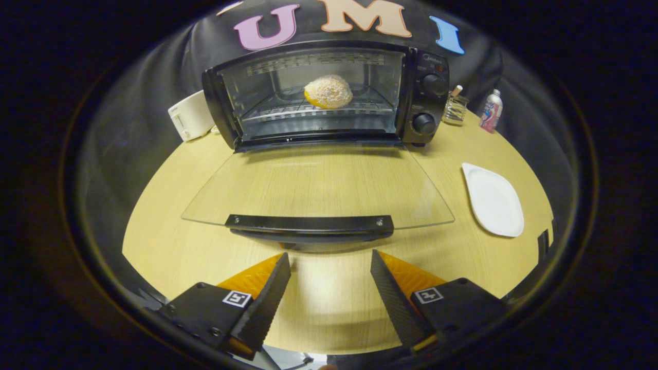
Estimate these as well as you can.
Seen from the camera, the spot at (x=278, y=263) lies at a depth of 12 centimetres.
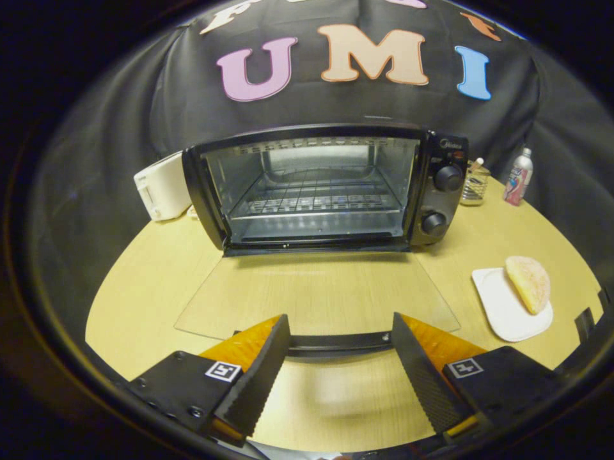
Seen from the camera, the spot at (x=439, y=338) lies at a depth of 8 centimetres.
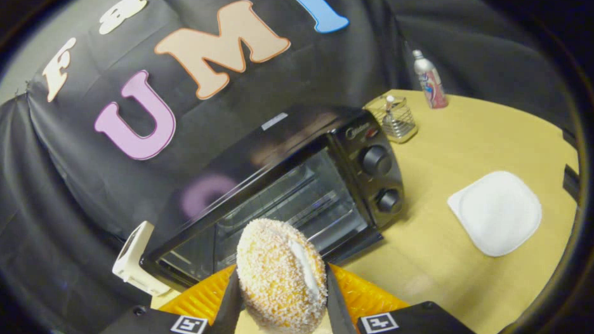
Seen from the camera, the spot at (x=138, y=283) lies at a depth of 32 centimetres.
